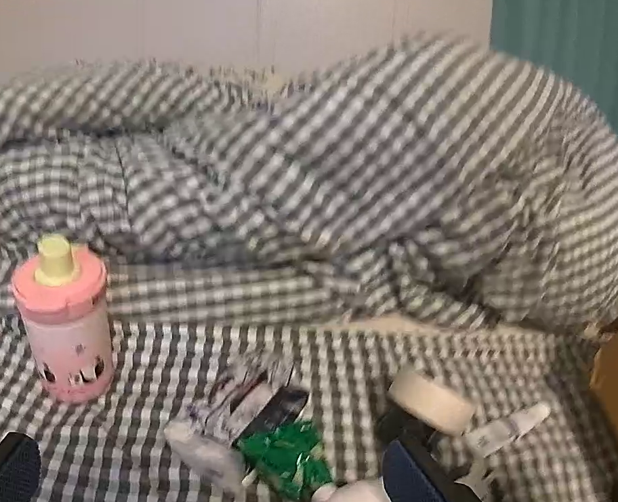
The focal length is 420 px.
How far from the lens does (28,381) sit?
0.34 metres

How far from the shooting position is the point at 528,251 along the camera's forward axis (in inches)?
17.29

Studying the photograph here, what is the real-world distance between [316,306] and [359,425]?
147 millimetres

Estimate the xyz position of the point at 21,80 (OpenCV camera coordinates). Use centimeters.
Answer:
(-30.6, -21.1, 36.5)

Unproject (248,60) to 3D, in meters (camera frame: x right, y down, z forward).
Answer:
(-0.147, -0.563, 1.132)

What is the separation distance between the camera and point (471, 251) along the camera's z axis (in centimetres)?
46.3

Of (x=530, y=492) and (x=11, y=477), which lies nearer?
(x=11, y=477)

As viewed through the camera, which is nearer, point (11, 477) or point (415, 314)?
point (11, 477)

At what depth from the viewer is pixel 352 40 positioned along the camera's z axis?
1.14m

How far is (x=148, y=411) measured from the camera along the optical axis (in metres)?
0.34

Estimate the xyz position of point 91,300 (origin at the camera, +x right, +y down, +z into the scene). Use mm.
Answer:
(-173, 37, 300)

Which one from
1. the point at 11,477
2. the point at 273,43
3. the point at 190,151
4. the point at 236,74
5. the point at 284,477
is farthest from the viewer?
the point at 273,43

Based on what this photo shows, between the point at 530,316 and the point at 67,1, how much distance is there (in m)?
1.35

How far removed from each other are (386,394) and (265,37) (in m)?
1.05

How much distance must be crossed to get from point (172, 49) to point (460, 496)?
125.9cm

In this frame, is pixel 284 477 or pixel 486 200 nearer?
pixel 284 477

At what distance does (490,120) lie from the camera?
410mm

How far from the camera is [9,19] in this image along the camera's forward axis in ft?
2.99

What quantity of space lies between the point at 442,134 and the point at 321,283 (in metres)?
0.21

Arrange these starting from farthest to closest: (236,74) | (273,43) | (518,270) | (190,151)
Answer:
(273,43) → (236,74) → (518,270) → (190,151)

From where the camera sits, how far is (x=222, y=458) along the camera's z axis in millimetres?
274

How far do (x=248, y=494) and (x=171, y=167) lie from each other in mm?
317

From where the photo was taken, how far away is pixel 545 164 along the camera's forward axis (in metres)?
0.49
